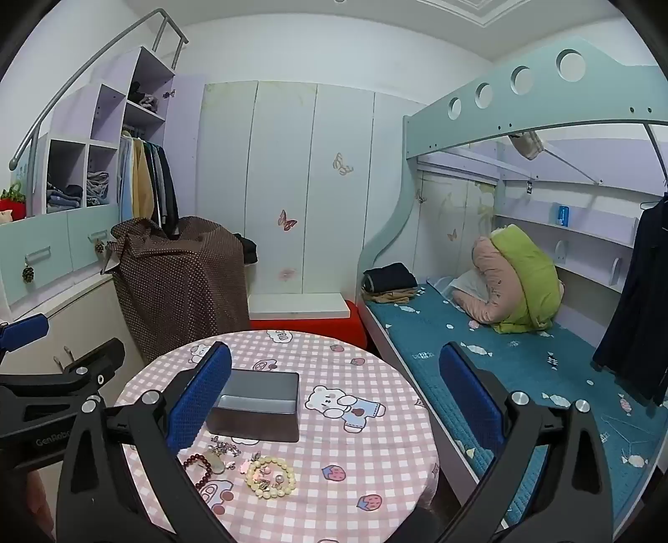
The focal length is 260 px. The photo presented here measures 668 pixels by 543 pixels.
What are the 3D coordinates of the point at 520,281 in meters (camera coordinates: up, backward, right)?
(-0.054, -1.130, 1.010)

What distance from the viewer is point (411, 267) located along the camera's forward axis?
1822 mm

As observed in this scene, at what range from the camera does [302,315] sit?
4.862 ft

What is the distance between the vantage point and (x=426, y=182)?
166.6 cm

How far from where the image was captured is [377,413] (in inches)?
15.11

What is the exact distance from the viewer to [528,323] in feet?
3.660

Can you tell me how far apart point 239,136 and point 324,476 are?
1718 mm

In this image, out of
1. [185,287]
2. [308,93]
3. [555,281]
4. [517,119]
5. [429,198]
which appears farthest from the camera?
[429,198]

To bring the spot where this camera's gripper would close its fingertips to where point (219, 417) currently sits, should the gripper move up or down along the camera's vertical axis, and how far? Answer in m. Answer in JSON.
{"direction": "down", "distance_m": 0.169}

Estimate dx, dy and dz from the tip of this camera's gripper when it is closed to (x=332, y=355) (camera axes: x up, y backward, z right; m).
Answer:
(-0.149, -0.425, -0.005)

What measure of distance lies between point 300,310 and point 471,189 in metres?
1.539

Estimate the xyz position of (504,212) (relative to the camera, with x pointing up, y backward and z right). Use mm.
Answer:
(472, -1705, 1363)

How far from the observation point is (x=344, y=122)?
1486 millimetres

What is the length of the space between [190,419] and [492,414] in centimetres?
10.3

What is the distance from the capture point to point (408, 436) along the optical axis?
0.328m

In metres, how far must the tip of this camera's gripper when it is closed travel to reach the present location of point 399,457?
0.294

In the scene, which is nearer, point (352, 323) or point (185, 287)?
point (185, 287)

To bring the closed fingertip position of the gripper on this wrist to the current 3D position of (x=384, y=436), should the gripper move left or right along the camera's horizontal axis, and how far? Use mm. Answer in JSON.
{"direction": "right", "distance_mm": 77}

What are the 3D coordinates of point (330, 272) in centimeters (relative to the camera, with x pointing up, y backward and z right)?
(-0.3, -175.6, -2.2)

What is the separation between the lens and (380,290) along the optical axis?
1.538m

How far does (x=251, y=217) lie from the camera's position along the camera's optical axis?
1.573 metres

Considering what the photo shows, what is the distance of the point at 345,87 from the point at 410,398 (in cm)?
177.7

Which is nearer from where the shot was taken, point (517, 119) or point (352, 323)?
point (517, 119)

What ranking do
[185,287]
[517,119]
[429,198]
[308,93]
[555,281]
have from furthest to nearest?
[429,198], [308,93], [555,281], [185,287], [517,119]

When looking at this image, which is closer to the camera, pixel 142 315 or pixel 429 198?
pixel 142 315

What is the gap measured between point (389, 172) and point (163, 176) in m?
1.434

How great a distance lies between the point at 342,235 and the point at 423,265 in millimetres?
645
